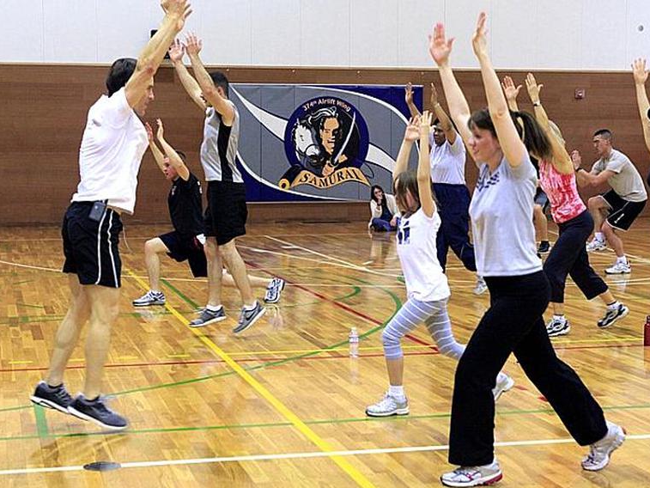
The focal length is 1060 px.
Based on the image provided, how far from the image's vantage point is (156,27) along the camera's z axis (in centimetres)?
2050

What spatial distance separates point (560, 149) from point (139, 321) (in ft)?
17.2

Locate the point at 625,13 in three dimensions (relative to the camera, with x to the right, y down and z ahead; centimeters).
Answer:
(652, -500, 2288)

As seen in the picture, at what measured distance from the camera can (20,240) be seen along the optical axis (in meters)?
17.7

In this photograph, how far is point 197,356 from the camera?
328 inches

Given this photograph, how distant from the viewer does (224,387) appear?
724 cm

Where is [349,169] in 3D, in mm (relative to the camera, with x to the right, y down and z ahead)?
(489, -1510, 21497)

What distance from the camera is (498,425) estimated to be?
6.26 m

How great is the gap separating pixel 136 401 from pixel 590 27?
18.3m

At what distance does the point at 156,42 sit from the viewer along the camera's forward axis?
5.86 metres

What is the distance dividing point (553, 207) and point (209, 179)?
9.83 ft

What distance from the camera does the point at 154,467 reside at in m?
5.41

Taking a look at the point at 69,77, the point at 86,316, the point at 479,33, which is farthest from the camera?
the point at 69,77

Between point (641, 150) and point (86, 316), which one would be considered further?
point (641, 150)

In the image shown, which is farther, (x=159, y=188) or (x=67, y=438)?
(x=159, y=188)

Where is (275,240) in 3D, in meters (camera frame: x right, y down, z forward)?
(-0.84, -0.05, 17.93)

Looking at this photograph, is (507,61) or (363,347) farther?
(507,61)

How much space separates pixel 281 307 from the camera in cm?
1085

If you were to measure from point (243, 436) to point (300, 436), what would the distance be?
0.32m

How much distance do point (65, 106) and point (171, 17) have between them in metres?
14.9

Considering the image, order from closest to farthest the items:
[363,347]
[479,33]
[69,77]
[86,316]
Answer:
[479,33], [86,316], [363,347], [69,77]

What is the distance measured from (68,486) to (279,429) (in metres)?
1.45

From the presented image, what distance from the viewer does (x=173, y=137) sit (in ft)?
68.4
